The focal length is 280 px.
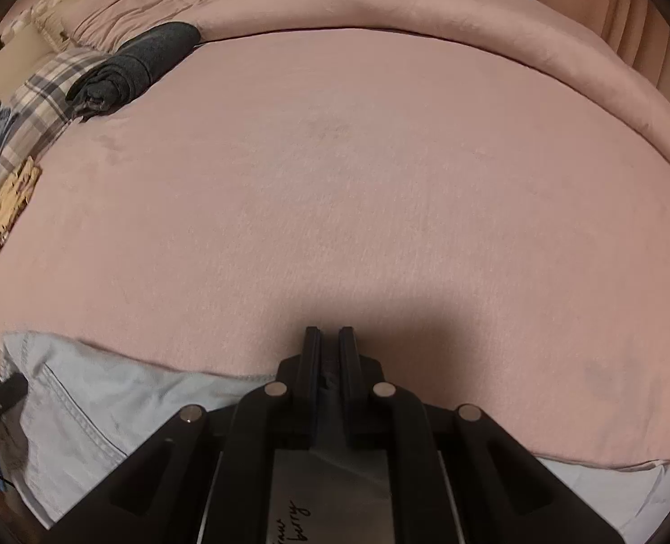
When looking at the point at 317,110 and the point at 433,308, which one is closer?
the point at 433,308

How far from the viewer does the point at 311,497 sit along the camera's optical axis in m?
0.08

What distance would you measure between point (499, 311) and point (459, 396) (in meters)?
0.04

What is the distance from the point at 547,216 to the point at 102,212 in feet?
1.08

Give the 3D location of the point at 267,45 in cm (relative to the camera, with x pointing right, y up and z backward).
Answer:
(-9.4, 32.2, -28.3)

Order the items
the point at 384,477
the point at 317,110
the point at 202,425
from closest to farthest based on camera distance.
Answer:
the point at 202,425, the point at 384,477, the point at 317,110

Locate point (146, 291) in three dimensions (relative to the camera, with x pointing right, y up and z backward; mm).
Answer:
(-107, -11, -129)

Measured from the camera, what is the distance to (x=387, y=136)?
0.547 ft

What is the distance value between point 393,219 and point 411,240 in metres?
0.01

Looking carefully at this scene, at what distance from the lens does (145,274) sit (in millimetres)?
134

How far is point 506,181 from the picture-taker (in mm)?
146

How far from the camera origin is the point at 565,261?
0.12 metres

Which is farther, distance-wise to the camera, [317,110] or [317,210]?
[317,110]

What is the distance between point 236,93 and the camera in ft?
0.71

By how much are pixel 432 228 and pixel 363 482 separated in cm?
12.2

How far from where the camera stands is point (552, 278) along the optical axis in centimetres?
11.7

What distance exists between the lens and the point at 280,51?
0.857ft

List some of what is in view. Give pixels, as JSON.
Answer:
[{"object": "rolled pink blanket", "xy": [421, 22]}]
